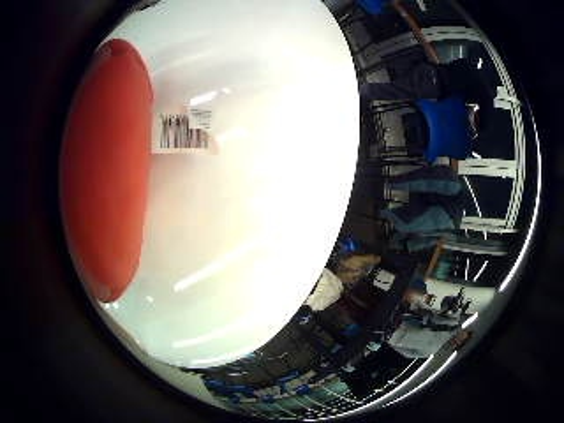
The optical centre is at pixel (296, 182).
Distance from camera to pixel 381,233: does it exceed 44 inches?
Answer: yes
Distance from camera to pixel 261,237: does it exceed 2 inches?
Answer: yes
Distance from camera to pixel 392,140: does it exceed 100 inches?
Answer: no
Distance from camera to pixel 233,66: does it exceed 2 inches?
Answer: yes
